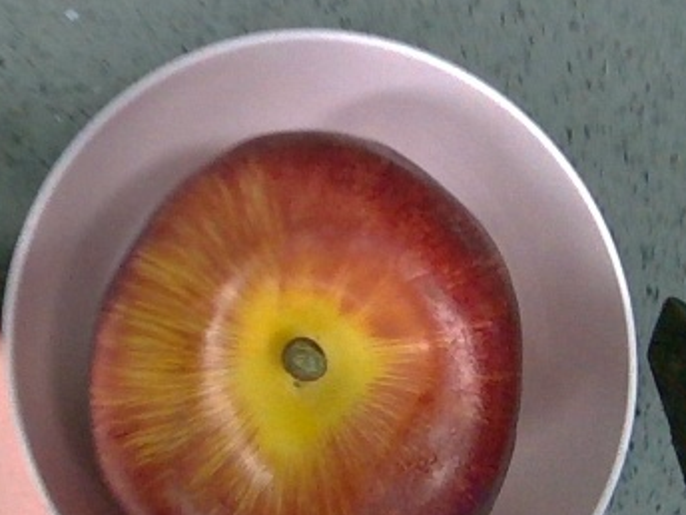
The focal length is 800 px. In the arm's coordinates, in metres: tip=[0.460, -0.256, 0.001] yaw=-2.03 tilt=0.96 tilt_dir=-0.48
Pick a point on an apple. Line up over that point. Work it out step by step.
Apple: at (304, 362)
Going straight down, the gripper lands at: (296, 363)
Offset right in the picture ≈ 0.001 m
Offset up in the picture ≈ 0.000 m
Picture right, in the arm's axes = (cos(yaw), sin(yaw)) = (cos(-2.03), sin(-2.03)) = (-0.443, -0.896)
Picture up, in the arm's axes = (-sin(yaw), cos(yaw)) = (0.896, -0.443)
Move = offset right · picture right + offset up · picture up = 0.001 · (-0.443, -0.896) + 0.000 · (0.896, -0.443) = (0.000, -0.001) m
Target = tip + move = (0.460, -0.256) + (0.000, -0.001) = (0.460, -0.257) m
Distance to move = √(0.000² + (-0.001)²) = 0.001 m
Lined up already (within 0.02 m)? 0.001 < 0.02, so yes
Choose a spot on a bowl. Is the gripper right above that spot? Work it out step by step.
Bowl: at (537, 232)
Going straight down, the gripper lands at: (296, 363)
Offset right in the picture ≈ 0.053 m
Offset up in the picture ≈ 0.033 m
Picture right, in the arm's axes = (cos(yaw), sin(yaw)) = (cos(-2.03), sin(-2.03)) = (-0.443, -0.896)
Picture up, in the arm's axes = (-sin(yaw), cos(yaw)) = (0.896, -0.443)
Move = offset right · picture right + offset up · picture up = 0.053 · (-0.443, -0.896) + 0.033 · (0.896, -0.443) = (0.006, -0.062) m
Target = tip + move = (0.460, -0.256) + (0.006, -0.062) = (0.466, -0.318) m
Distance to move = √(0.006² + (-0.062)²) = 0.062 m
Lined up (within 0.02 m)? 0.062 ≥ 0.02, so no
